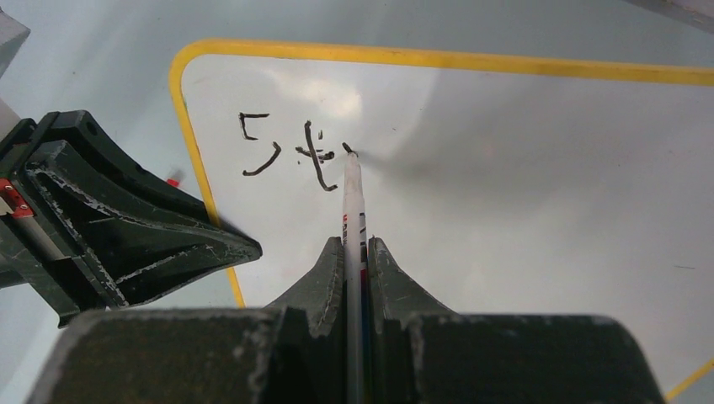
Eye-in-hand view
Give me the depth of the point at column 27, row 169. I need it in cm. Leave out the unit. 15.0
Distance, the point at column 355, row 180 to the point at column 157, row 91, in cm? Leave out the unit. 35.2
Compute the depth of the point at column 548, row 124 in camera coordinates. I need it in cm. Leave out the unit. 16.2
how far is it the point at column 533, row 61 to the point at column 27, row 169
I need it in cm. Leave out the unit. 21.5
In terms of distance from the camera, does the point at column 148, row 188 exceed the point at column 355, row 180? Return a boolean. True
If I'm looking through this camera, how far away is the point at column 533, row 61, in cm? Leave out the unit. 14.8
